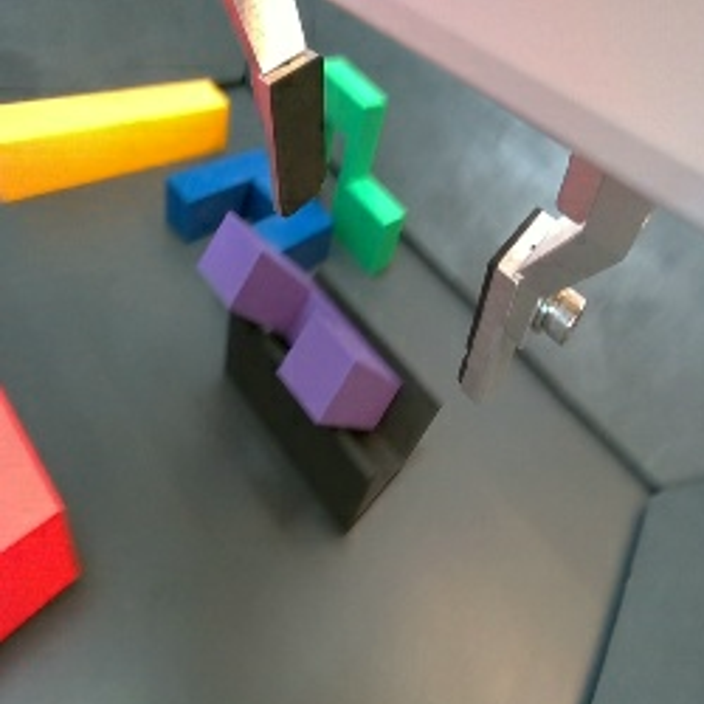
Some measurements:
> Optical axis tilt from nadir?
48°
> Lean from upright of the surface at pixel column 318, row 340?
39°
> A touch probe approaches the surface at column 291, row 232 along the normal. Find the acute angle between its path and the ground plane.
88°
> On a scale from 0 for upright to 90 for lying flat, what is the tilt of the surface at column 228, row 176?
89°
